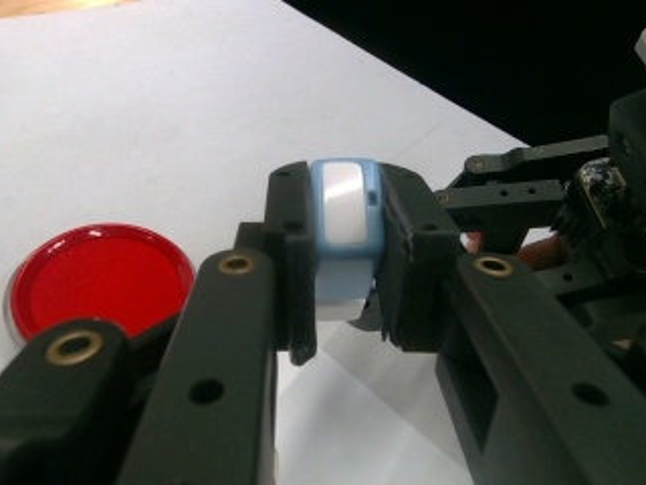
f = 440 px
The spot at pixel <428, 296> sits 3.5 inches from the camera.
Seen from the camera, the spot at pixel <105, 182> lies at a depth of 9.9 inches.
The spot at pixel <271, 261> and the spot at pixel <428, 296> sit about 1.3 inches from each other.
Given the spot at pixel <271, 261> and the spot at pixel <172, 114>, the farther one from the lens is the spot at pixel <172, 114>.
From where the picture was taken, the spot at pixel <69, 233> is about 7.9 inches away.
